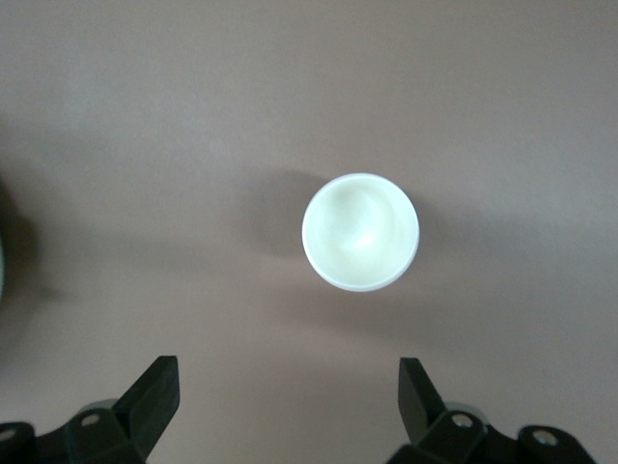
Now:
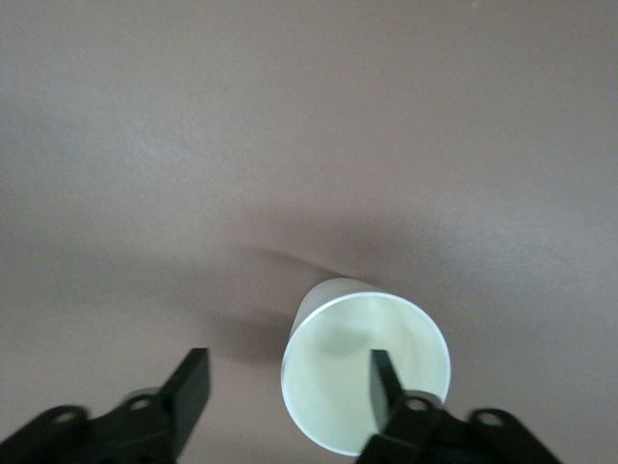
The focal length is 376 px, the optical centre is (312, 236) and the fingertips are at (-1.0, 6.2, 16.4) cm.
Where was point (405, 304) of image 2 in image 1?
[388, 186]
